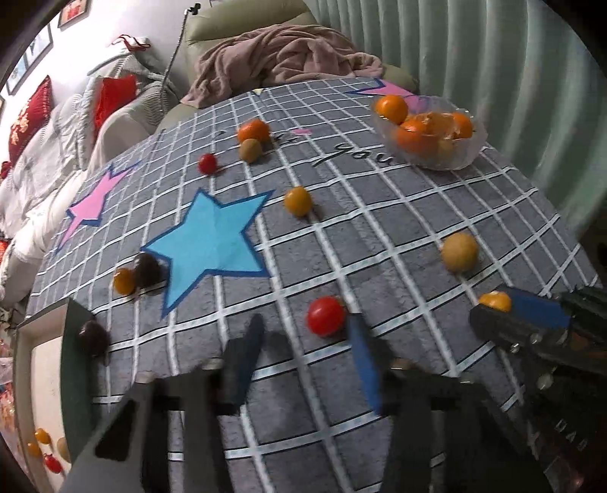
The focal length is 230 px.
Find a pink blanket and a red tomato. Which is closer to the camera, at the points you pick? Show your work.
Pink blanket: pixel (249, 69), depth: about 59.0 cm
Red tomato: pixel (325, 317), depth: about 11.6 cm
Depths: 11.6 < 59.0
Closer to the camera: red tomato
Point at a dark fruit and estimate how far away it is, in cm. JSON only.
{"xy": [148, 271], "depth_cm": 15.1}
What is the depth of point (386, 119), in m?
0.18
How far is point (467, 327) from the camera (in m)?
0.11
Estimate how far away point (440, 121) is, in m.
0.16
